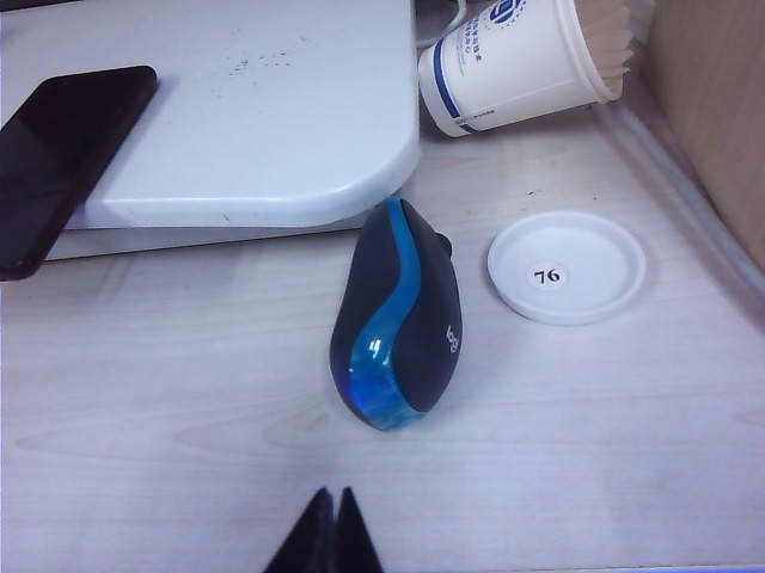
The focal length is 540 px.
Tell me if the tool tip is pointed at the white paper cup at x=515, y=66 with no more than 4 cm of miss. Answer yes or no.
No.

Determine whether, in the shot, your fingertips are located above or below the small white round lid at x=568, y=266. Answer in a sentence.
In the shot, the fingertips are below the small white round lid at x=568, y=266.

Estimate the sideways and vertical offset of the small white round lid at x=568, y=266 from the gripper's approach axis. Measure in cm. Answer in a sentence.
The in-plane displacement from the gripper axis to the small white round lid at x=568, y=266 amounts to 8.8 cm to the right and 4.2 cm down.

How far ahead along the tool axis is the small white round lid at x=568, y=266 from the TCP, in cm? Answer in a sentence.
The fingertips would draw even with the small white round lid at x=568, y=266 after a forward move of 15.8 cm.

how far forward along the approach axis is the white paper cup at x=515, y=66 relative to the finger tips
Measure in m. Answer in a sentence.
The axial distance from the jaws to the white paper cup at x=515, y=66 is 0.227 m.

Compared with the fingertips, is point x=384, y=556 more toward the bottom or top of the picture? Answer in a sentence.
Point x=384, y=556 is nearer the bottom of the picture than the fingertips.

